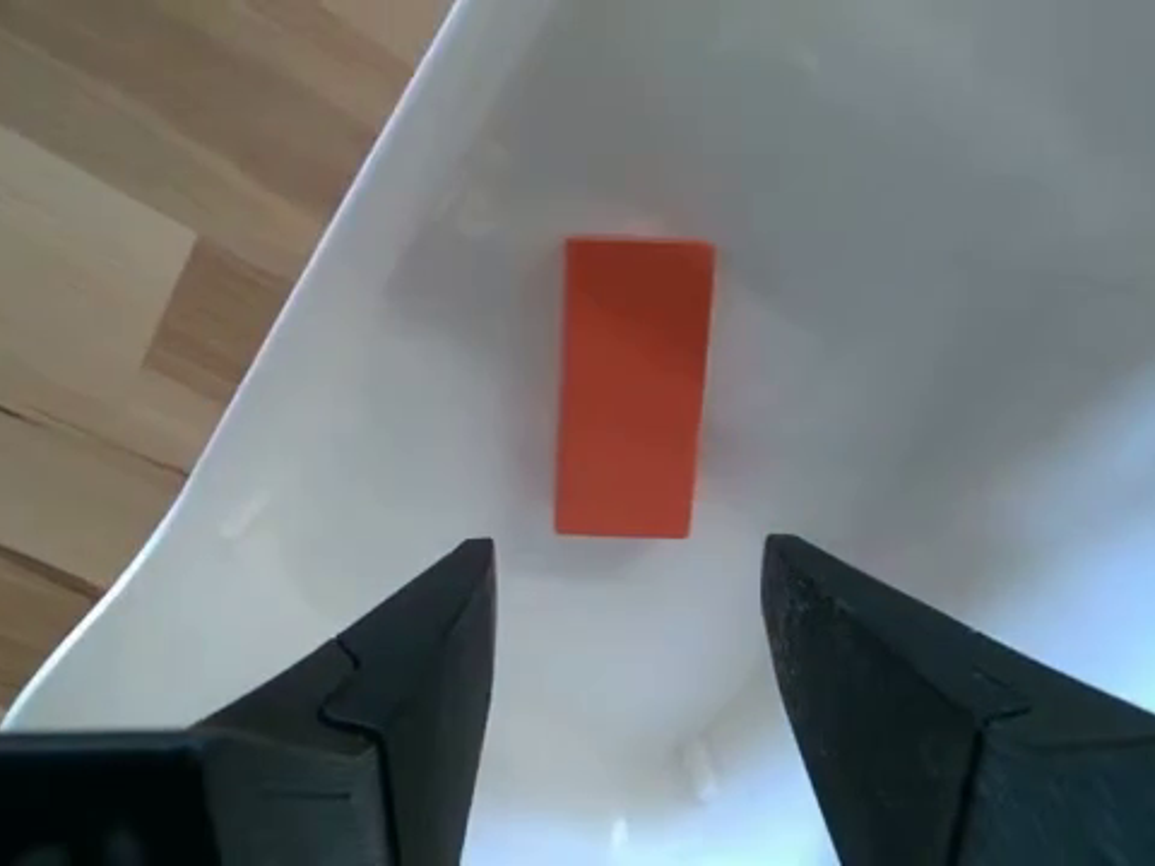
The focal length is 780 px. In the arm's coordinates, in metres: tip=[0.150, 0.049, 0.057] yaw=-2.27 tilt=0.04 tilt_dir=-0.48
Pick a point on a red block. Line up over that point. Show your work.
Red block: pixel (634, 388)
Going straight down, the gripper lands at: (620, 444)
Offset right in the picture ≈ 0.003 m
Offset up in the picture ≈ 0.012 m
Picture right, in the arm's axes = (cos(yaw), sin(yaw)) = (cos(-2.27), sin(-2.27)) = (-0.644, -0.765)
Picture up, in the arm's axes = (-sin(yaw), cos(yaw)) = (0.765, -0.644)
Move = offset right × picture right + offset up × picture up = 0.003 × (-0.644, -0.765) + 0.012 × (0.765, -0.644) = (0.007, -0.010) m
New position = tip + move = (0.150, 0.049) + (0.007, -0.010) = (0.157, 0.039) m
Length of the move = √(0.007² + (-0.010)²) = 0.012 m
Lined up to begin with (within 0.02 m)? 0.012 < 0.02, so yes
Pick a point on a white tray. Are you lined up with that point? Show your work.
White tray: pixel (934, 316)
Going straight down, the gripper lands at: (620, 444)
Offset right in the picture ≈ 0.069 m
Offset up in the picture ≈ 0.024 m
Picture right, in the arm's axes = (cos(yaw), sin(yaw)) = (cos(-2.27), sin(-2.27)) = (-0.644, -0.765)
Picture up, in the arm's axes = (-sin(yaw), cos(yaw)) = (0.765, -0.644)
Move = offset right × picture right + offset up × picture up = 0.069 × (-0.644, -0.765) + 0.024 × (0.765, -0.644) = (-0.026, -0.068) m
New position = tip + move = (0.150, 0.049) + (-0.026, -0.068) = (0.124, -0.019) m
Length of the move = √((-0.026)² + (-0.068)²) = 0.073 m
Lined up (within 0.02 m)? 0.073 ≥ 0.02, so no
